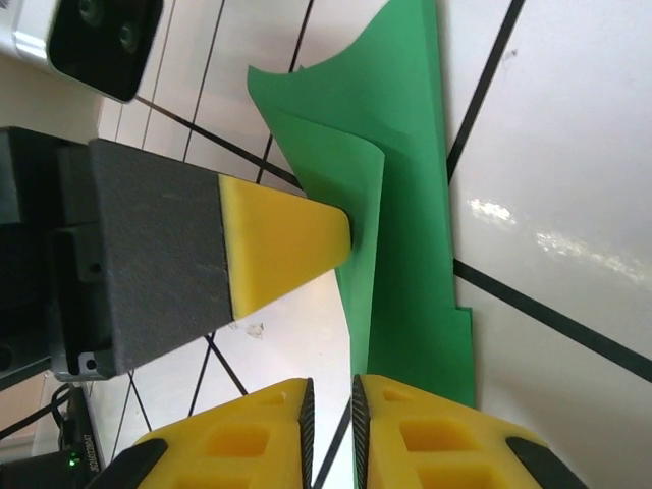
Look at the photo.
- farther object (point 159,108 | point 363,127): point 159,108
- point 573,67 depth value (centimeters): 9.3
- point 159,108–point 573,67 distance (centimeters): 30.4
